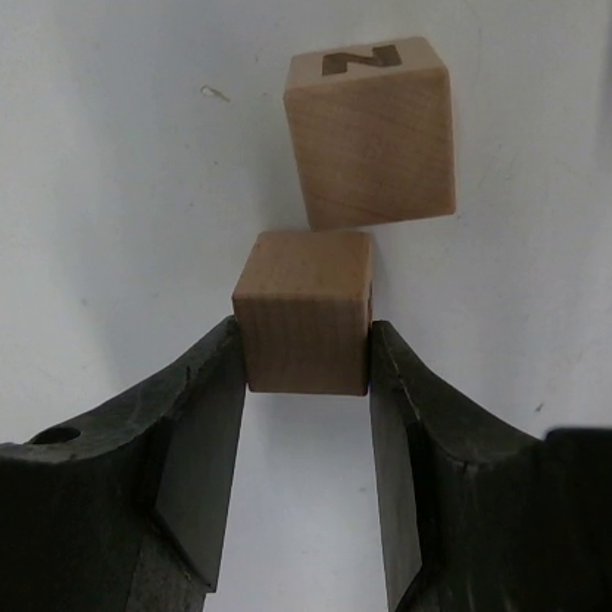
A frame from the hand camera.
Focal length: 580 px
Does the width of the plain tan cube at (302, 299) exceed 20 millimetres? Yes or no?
Yes.
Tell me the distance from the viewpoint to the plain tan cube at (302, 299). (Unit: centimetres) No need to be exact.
It's roughly 13 centimetres from the lens.
